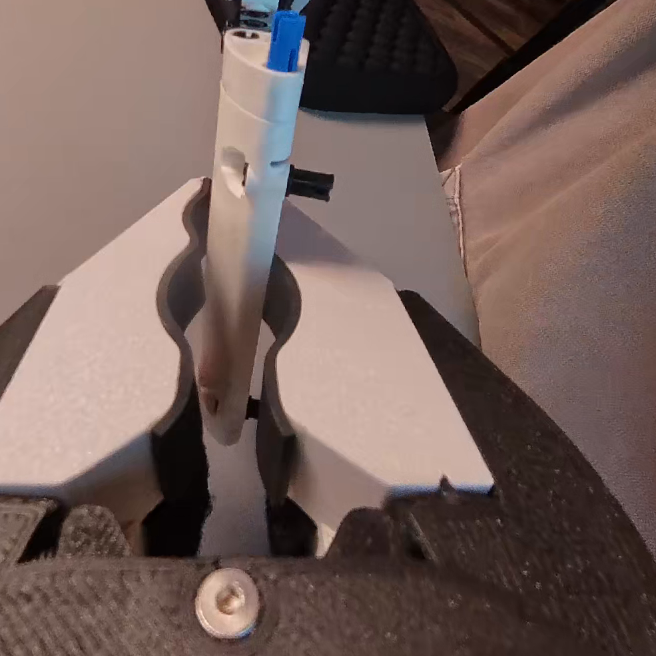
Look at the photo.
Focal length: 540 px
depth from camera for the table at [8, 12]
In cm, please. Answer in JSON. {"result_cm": 19.3}
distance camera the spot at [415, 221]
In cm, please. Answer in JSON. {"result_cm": 30.5}
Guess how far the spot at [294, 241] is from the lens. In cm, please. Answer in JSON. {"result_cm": 10.7}
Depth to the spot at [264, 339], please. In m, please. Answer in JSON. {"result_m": 0.216}
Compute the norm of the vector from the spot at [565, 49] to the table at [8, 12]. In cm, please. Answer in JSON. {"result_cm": 31.4}
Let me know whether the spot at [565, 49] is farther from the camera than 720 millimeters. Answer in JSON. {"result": false}
